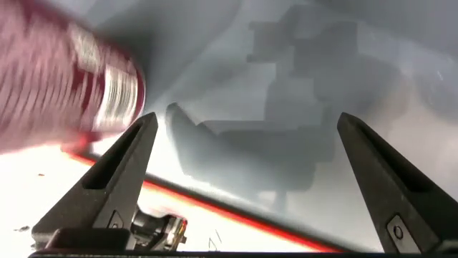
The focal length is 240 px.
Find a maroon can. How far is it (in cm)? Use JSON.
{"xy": [64, 79], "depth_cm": 8.7}
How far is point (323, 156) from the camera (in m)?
0.15
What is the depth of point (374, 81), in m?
0.15
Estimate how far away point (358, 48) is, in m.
0.15
